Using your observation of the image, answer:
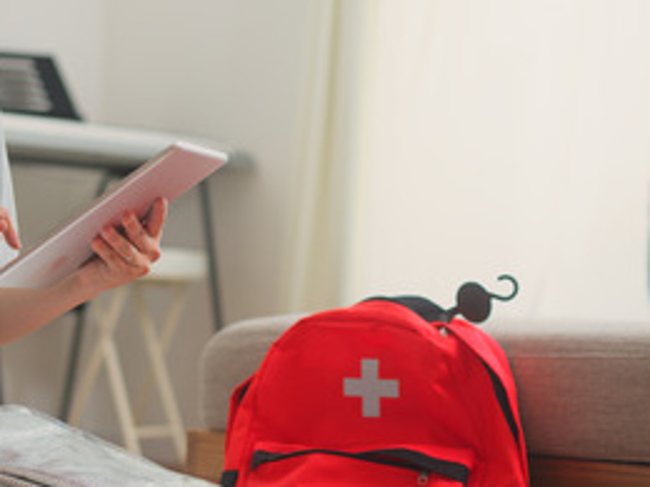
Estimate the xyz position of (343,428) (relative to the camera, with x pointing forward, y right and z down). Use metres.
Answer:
(1.89, 0.02, 0.21)

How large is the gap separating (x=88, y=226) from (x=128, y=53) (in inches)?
125

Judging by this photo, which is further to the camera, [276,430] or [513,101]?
[513,101]

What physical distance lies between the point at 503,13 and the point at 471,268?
619mm

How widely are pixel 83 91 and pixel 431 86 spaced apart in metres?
1.13

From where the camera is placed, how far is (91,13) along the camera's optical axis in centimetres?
469

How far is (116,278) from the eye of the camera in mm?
1661

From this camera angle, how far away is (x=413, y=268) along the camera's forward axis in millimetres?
4024

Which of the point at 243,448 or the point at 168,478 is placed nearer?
the point at 168,478

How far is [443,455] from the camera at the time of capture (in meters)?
1.85

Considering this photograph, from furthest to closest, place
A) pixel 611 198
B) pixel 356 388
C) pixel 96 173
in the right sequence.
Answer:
pixel 96 173, pixel 611 198, pixel 356 388

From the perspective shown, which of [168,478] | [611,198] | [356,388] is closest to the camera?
[168,478]

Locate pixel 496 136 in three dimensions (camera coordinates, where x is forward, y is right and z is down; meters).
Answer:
(3.94, 0.41, -0.26)

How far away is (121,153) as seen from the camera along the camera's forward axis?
3.95 m

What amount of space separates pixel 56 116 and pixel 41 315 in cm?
237

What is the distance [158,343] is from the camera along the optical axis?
13.8 feet

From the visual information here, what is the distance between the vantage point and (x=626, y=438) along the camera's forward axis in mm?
1918

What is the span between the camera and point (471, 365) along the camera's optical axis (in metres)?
1.89

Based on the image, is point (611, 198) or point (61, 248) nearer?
point (61, 248)

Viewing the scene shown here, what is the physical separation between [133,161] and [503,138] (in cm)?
90

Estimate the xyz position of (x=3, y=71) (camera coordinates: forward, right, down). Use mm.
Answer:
(4045, -799, -429)

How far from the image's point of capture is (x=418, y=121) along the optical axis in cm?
408

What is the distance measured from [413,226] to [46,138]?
937 millimetres
